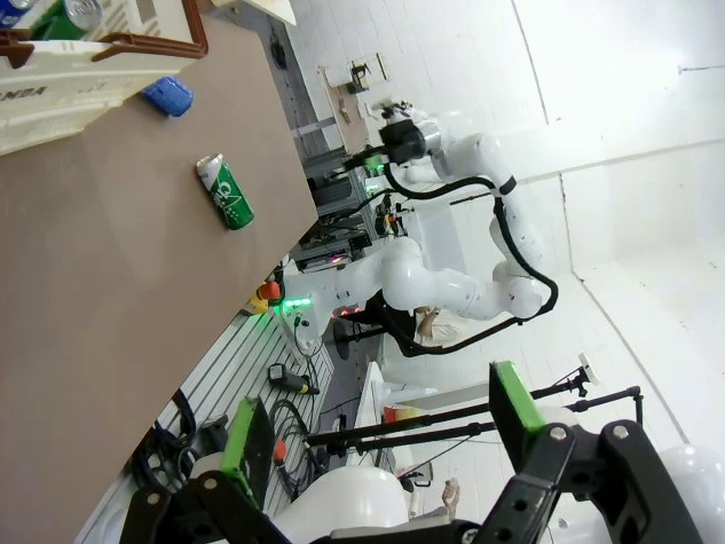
(1) So which is further, point (719, 320) or point (683, 73)?
Solution: Probably point (683, 73).
(2) In this image, which is closer: point (703, 118) or point (637, 501)?
Solution: Point (637, 501) is nearer the lens.
(3) Between point (719, 320) and point (683, 85), what's the distance (metres)? No need to be exact.
Solution: Straight line: 2.6 m.
(4) Say which is more distant from the camera: point (9, 272) or point (683, 85).
Solution: Point (683, 85) is more distant.
(5) Range to point (596, 157) (metres)? No need to be exact.
Solution: Its depth is about 3.8 m.
(6) What distance is there between point (637, 501) and point (703, 118) (metres)? No need to be exact.
Solution: I get 5.3 m.
